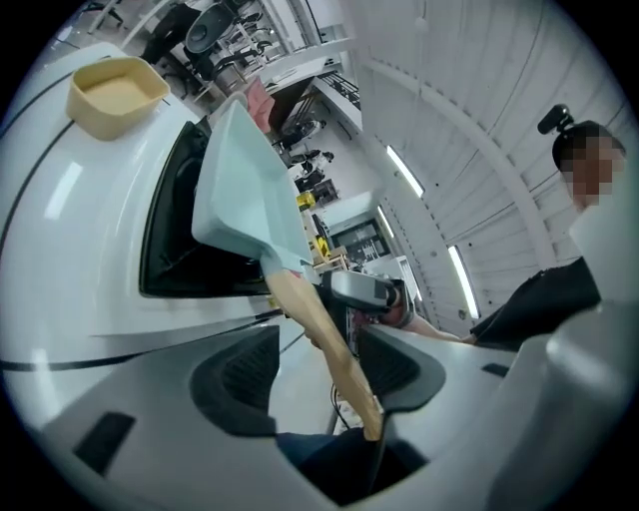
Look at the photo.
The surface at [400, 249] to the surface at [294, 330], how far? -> 5.10 m
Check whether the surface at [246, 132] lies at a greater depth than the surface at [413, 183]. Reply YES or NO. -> NO
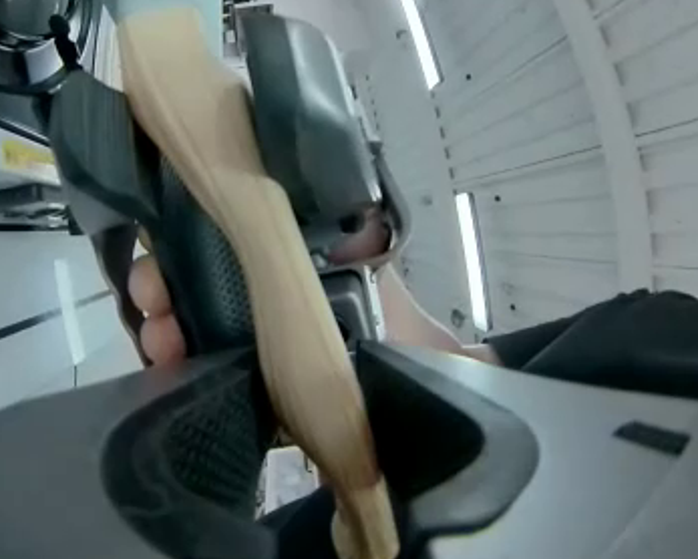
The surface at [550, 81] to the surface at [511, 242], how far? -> 1.38 m
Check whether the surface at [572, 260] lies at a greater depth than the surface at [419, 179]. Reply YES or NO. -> NO
